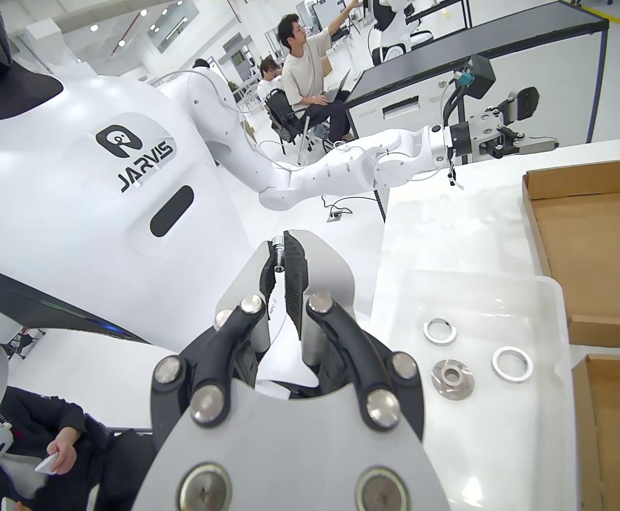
Q: Reading the image line by line, starting at the top like a page of text, which of the small threaded bolt at (x=278, y=242) or the round metal flange at (x=453, y=378) comes later?
[A] the round metal flange [B] the small threaded bolt
A: A
Q: If the round metal flange at (x=453, y=378) is nudged a bit to the left in the camera view, does the horizontal gap between it and the small threaded bolt at (x=278, y=242) shrink?
[A] no [B] yes
A: B
Q: With equal real widths, which would appear narrower in the image: the small threaded bolt at (x=278, y=242) or the round metal flange at (x=453, y=378)?
[A] the small threaded bolt [B] the round metal flange
A: B
Q: A cursor meant for the round metal flange at (x=453, y=378) was placed on the small threaded bolt at (x=278, y=242) by mistake. Which direction, as seen in this photo, corrects it: right or left?
[A] right [B] left
A: A
